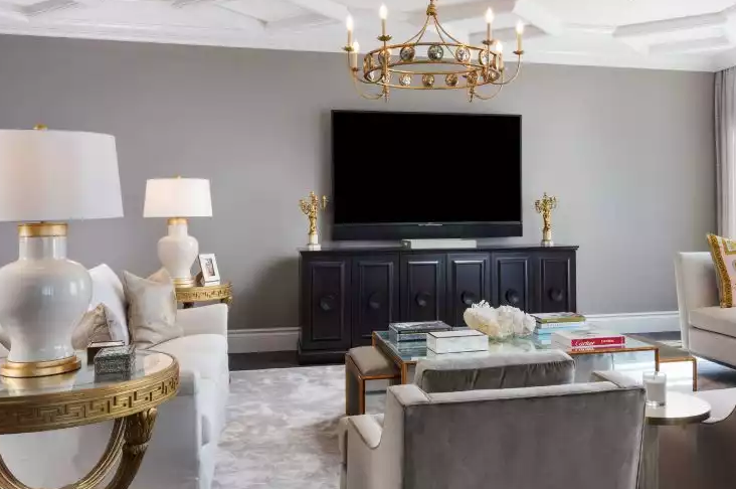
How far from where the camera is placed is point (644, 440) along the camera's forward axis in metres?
2.34

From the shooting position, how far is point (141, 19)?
5.79m

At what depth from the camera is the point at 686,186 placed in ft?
22.8

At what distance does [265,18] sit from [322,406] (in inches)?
115

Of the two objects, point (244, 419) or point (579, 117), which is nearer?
point (244, 419)

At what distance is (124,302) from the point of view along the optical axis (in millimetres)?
3827

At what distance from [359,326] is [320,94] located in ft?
6.34

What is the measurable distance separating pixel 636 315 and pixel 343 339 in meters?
2.86

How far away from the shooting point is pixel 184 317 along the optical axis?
438 cm

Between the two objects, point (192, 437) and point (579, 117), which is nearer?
point (192, 437)

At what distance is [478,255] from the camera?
601cm

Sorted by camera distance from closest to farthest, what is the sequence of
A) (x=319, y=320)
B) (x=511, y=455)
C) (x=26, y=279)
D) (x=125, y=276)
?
(x=511, y=455) < (x=26, y=279) < (x=125, y=276) < (x=319, y=320)

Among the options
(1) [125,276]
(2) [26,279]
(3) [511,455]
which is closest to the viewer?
(3) [511,455]

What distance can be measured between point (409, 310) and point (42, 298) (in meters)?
3.90

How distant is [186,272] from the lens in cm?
528

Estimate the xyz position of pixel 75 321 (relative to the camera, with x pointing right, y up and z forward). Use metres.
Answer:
(-0.85, -0.22, 2.37)

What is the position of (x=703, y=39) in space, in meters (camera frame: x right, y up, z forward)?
(2.79, 1.70, 6.10)

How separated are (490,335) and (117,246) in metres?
3.48

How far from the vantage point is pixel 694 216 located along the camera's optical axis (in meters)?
6.98

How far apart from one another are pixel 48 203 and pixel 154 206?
297 centimetres

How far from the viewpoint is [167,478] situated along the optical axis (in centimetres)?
279

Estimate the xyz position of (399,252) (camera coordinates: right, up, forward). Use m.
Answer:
(0.25, -0.05, 5.89)

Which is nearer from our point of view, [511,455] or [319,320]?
[511,455]
